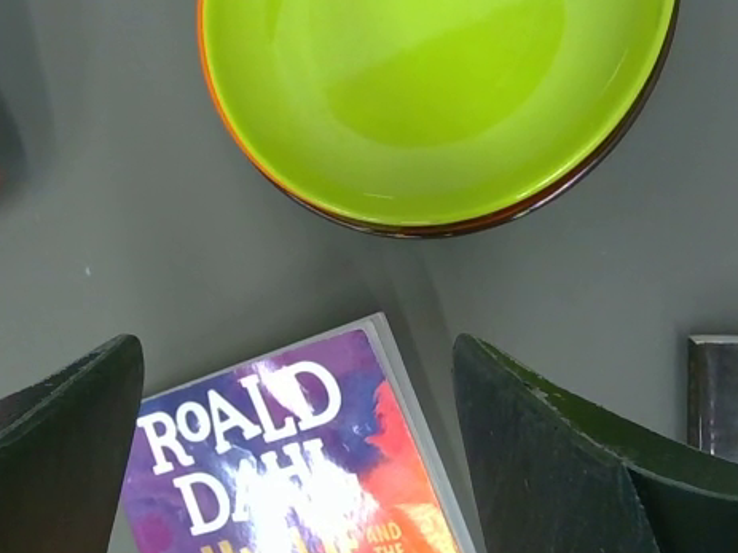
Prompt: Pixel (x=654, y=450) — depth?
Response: 8.6cm.

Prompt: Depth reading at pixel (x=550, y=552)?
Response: 9.4cm.

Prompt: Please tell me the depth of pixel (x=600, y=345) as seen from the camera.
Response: 22.4cm.

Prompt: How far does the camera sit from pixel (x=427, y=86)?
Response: 21.9cm.

